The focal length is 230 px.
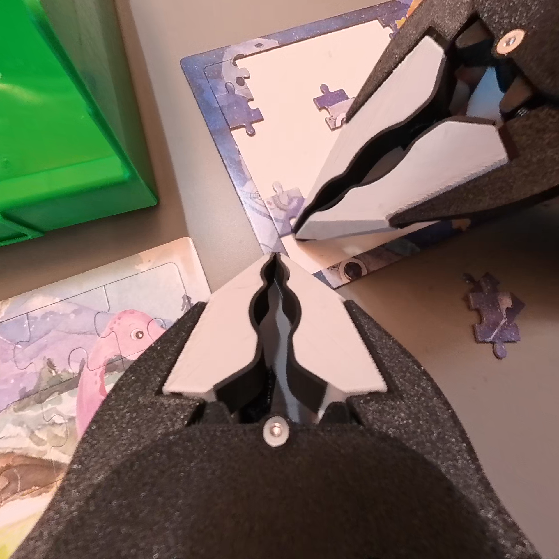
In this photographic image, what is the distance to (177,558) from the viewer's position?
3.7 centimetres

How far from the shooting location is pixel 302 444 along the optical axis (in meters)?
0.050

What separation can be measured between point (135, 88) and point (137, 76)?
0.040ft

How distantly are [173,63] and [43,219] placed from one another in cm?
16.2

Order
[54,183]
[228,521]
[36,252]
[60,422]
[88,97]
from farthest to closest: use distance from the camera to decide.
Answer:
[36,252] → [60,422] → [54,183] → [88,97] → [228,521]

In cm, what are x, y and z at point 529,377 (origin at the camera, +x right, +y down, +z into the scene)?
(15.5, 6.1, 14.6)

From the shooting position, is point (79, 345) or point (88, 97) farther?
point (79, 345)

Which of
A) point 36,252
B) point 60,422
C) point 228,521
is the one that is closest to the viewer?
point 228,521

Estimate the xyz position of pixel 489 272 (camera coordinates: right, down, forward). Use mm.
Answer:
(143, -4, 160)

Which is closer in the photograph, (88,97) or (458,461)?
(458,461)

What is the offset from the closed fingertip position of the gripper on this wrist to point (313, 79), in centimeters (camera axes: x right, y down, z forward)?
(2.8, -14.8, 3.7)

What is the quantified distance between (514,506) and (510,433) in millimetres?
36

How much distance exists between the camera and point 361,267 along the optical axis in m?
0.157

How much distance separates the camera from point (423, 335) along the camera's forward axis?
0.489 ft

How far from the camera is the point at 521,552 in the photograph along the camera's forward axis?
0.130 ft

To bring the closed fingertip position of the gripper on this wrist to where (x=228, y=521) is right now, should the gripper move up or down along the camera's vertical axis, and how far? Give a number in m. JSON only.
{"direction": "down", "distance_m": 0.056}

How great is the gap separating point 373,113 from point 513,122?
2.05 inches

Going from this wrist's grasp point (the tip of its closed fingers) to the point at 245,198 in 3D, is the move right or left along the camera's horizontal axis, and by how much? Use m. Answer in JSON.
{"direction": "left", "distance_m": 0.024}

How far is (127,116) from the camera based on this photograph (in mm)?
132

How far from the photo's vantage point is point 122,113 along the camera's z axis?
0.122 metres

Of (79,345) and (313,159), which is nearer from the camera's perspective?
(79,345)

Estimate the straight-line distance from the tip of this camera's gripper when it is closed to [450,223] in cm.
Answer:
12.5

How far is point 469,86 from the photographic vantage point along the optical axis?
9.7 cm

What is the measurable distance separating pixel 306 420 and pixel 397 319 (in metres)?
0.084

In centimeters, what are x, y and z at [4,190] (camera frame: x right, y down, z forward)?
(-12.4, -4.0, 10.6)

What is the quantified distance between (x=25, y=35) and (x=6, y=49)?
19mm

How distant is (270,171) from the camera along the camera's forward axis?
0.560 ft
